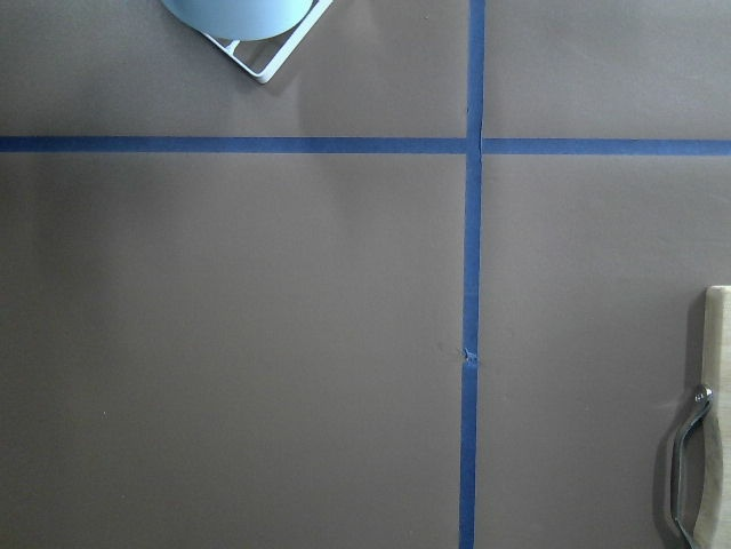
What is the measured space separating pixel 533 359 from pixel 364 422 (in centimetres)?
11.5

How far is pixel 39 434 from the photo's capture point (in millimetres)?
345

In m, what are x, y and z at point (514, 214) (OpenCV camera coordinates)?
(0.093, -0.040, 0.332)

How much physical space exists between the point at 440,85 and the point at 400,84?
0.025 meters

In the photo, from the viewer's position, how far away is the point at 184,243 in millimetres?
337

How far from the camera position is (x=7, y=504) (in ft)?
1.139

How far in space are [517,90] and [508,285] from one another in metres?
0.121

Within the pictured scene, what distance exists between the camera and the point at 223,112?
33.3 cm

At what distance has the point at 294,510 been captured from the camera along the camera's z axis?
0.344 metres

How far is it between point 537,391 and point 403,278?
0.111 m

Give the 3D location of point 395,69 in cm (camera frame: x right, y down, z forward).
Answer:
(1.8, -12.9, 33.0)

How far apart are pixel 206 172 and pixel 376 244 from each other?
11.6 cm

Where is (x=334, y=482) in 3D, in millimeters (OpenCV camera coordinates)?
(-21, 132, 342)

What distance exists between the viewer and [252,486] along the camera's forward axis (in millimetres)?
344

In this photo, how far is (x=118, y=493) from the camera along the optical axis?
1.133 ft

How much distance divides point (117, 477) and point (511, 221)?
0.302 meters

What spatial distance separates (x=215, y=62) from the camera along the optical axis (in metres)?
0.332

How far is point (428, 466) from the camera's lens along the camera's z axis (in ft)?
1.118
